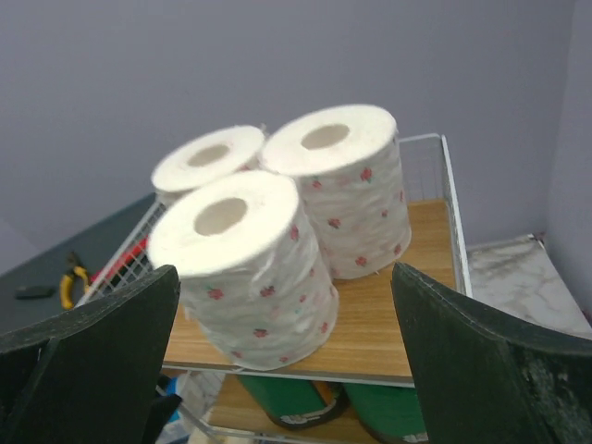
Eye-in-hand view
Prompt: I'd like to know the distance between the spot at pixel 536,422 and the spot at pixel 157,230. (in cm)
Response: 24.4 cm

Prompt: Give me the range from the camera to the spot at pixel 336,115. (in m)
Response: Approximately 0.314 m.

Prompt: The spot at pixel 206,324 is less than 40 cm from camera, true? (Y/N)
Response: Y

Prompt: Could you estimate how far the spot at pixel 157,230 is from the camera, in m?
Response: Roughly 0.258 m.

